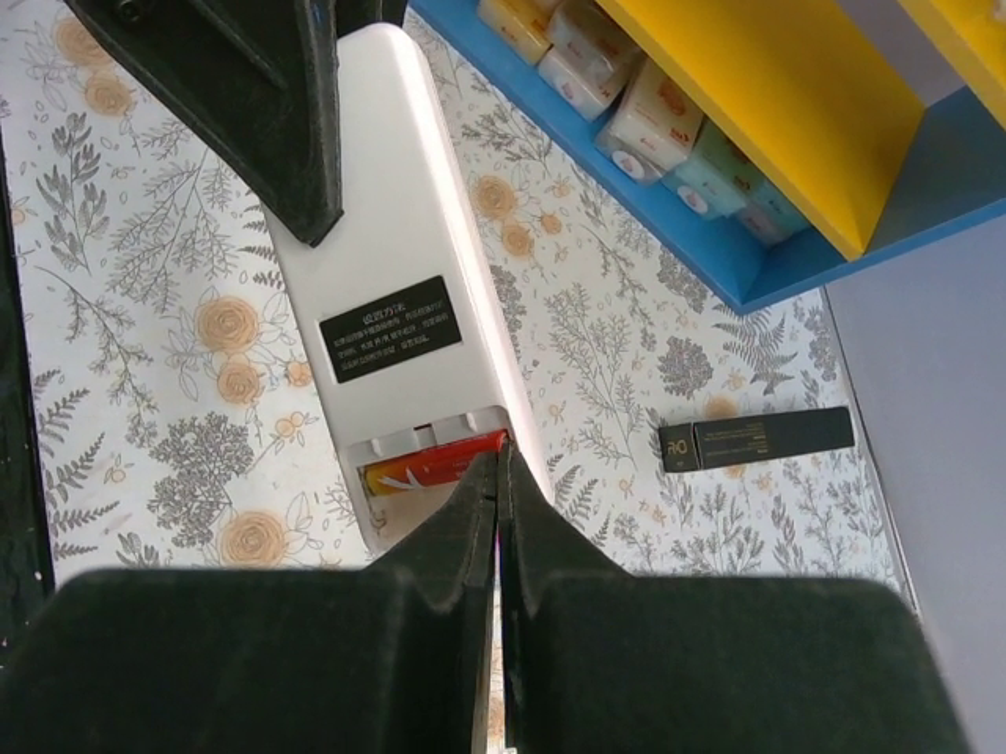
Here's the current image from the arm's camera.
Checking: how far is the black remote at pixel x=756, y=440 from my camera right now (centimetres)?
about 52.3cm

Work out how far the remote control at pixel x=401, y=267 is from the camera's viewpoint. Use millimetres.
about 150mm

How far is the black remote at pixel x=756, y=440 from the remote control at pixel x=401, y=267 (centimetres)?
about 45.0cm

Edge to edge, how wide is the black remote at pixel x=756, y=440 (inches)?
about 1.5in

